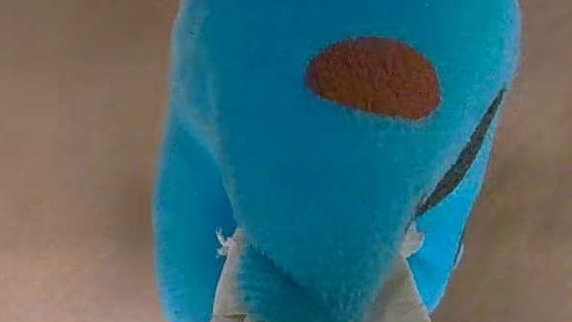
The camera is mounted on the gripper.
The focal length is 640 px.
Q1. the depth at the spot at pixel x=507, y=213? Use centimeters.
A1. 71.7

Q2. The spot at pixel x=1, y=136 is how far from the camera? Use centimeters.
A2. 54.6

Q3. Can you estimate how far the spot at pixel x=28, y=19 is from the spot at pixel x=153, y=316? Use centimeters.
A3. 29.6

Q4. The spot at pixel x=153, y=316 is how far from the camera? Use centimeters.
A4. 61.6

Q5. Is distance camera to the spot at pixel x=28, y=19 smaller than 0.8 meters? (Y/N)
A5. Y

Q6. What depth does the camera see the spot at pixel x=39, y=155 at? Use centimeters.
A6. 55.8

